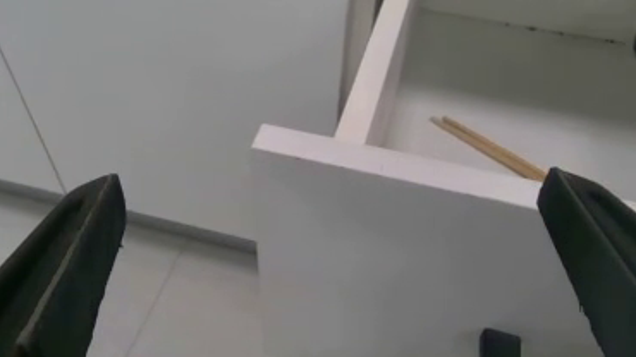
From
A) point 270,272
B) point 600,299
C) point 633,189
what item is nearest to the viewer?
point 600,299

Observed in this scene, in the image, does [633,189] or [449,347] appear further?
[633,189]

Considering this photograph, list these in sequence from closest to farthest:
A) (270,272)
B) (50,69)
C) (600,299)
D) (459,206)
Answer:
(600,299) → (459,206) → (270,272) → (50,69)

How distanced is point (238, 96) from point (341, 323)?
292mm

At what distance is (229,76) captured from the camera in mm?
537

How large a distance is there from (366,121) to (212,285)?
51.2cm

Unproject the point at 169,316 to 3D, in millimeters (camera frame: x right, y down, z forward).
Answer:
(-204, 188, 738)

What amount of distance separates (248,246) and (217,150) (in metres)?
0.214

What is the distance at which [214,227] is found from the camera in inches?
28.18

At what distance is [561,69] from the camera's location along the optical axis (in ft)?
1.919

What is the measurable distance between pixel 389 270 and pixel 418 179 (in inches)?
2.48

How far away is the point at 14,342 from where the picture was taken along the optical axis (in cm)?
7.8

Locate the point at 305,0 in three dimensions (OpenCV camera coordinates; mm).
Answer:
(-12, -144, 464)

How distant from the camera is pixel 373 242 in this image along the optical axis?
0.276m

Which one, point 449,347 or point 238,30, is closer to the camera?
point 449,347

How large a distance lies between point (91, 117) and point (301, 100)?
25.6 cm

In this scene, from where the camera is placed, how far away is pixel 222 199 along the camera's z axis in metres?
0.673

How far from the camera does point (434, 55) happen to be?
0.588 m

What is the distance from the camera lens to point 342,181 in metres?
0.253

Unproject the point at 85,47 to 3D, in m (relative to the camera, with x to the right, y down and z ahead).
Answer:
(-0.234, -0.131, 0.555)

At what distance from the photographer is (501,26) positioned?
63.0 cm

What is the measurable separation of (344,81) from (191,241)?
1.335 ft

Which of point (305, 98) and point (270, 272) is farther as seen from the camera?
point (305, 98)
